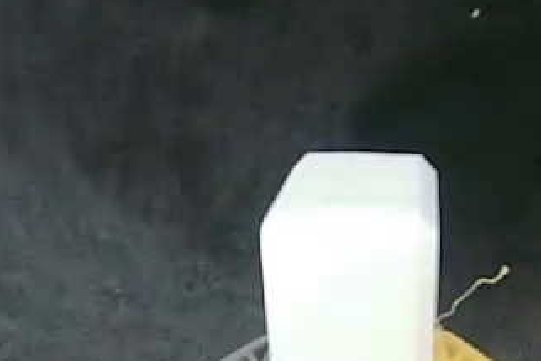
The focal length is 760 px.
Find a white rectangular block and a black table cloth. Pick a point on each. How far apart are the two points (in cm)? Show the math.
White rectangular block: pixel (350, 318), depth: about 9.9 cm
Black table cloth: pixel (37, 98), depth: about 13.1 cm
Gap in the image plane: about 6.3 cm
Depth gap = 13.1 - 9.9 = 3.2 cm
Straight-line distance = sqrt(gap in the image plane^2 + depth gap^2) = sqrt(6.3^2 + 3.2^2) = 7.1 cm
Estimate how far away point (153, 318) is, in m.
0.147
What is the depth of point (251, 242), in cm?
14.0
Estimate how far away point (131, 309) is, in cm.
14.6
